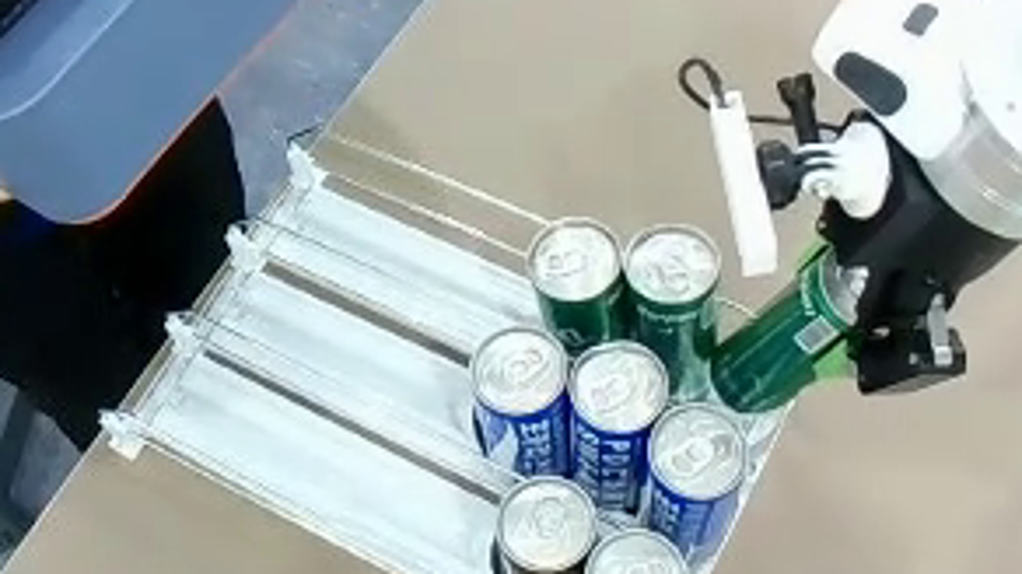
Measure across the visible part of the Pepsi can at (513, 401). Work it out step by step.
Real size ≈ 4.7 cm
Endpoints: (475, 404), (566, 399)
Size in pixels = √((566 - 475)² + (404 - 399)²) = 91 px
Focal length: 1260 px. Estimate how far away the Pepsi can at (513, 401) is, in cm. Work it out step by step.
Depth = focal length × real size / size in pixels = 1260 × 4.7 / 91 = 65.1 cm
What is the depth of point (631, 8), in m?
0.906
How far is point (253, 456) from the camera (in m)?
0.798
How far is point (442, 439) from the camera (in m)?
0.788
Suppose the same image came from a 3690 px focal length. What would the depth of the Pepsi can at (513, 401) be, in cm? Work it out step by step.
Depth = focal length × real size / size in pixels = 3690 × 4.7 / 91 = 190.6 cm
